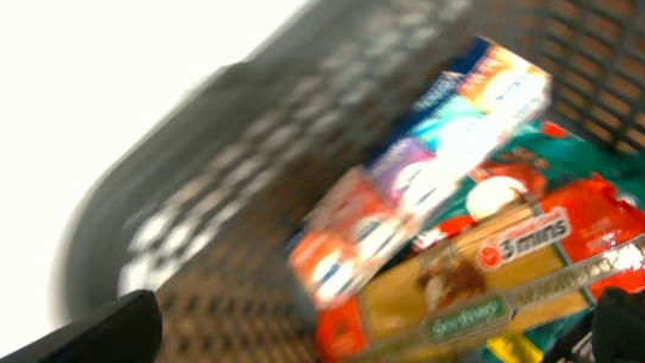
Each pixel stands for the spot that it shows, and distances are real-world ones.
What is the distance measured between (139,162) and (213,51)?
0.084 metres

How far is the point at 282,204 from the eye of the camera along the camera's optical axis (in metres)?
0.351

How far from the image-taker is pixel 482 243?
0.318 meters

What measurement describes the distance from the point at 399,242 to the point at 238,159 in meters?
0.157

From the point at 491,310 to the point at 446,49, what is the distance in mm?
223

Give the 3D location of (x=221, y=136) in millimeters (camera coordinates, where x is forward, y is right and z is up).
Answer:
(268, -68, 31)

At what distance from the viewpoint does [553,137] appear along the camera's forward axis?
357mm

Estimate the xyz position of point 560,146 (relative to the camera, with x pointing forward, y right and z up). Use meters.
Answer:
(0.351, 0.223, 0.033)

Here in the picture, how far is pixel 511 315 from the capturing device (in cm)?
29.7

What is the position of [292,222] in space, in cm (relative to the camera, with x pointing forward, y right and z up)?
(37.6, -2.8, -3.9)

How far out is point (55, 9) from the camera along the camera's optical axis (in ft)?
0.651

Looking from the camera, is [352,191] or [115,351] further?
[352,191]

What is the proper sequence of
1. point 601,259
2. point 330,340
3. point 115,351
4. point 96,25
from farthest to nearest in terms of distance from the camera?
point 330,340
point 601,259
point 96,25
point 115,351

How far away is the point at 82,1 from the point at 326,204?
228 millimetres

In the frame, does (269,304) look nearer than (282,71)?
No

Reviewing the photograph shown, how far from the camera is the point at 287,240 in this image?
0.379 m

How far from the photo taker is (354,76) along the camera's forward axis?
11.81 inches

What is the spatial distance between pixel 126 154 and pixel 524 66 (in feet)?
0.986

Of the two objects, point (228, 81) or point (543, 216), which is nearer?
point (228, 81)

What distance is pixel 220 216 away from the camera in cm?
31.7

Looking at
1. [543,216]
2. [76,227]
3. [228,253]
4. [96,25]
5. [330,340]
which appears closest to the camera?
[96,25]

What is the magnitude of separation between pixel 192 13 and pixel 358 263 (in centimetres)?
22.7

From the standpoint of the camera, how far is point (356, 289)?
1.153ft
